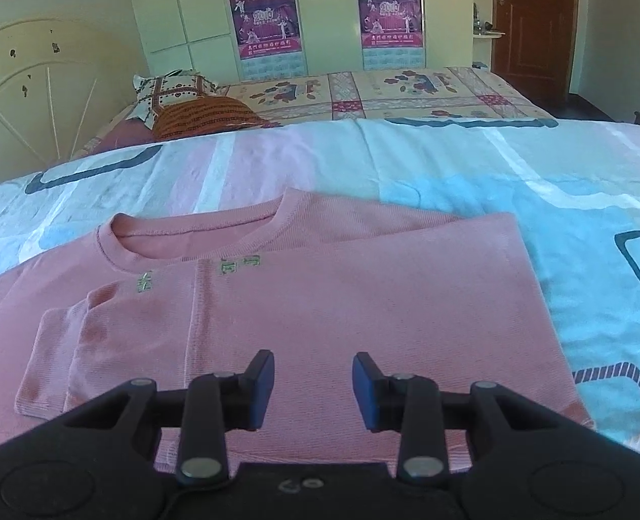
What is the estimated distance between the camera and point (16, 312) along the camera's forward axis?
0.25m

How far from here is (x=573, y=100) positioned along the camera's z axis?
247.2 centimetres

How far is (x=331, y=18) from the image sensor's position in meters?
1.86

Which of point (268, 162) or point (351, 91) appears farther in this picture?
point (351, 91)

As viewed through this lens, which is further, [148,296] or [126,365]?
[148,296]

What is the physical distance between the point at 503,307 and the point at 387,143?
0.770ft

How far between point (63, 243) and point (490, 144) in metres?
0.47

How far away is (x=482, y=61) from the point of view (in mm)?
2293

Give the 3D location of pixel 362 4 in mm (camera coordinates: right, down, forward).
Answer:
(247, -1475, 1814)

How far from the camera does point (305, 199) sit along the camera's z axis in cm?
31.1

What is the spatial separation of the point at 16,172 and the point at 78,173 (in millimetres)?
830

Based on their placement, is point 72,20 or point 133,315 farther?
point 72,20

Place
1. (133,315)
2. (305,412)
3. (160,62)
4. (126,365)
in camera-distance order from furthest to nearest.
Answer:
(160,62) > (133,315) > (126,365) > (305,412)

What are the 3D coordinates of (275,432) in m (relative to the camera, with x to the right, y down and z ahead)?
(-0.022, 0.086, 0.174)

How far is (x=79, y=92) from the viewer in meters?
1.25

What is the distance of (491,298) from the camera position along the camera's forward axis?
219 mm

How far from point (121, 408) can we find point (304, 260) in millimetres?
193

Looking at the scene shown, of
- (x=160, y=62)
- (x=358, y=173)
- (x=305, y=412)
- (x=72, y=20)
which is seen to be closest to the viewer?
(x=305, y=412)

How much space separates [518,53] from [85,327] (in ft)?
10.37

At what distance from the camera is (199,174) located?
38.8cm

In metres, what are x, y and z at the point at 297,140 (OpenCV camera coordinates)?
(-0.025, -0.136, 0.417)

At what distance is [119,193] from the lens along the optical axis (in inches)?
15.18

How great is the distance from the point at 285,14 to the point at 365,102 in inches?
40.96
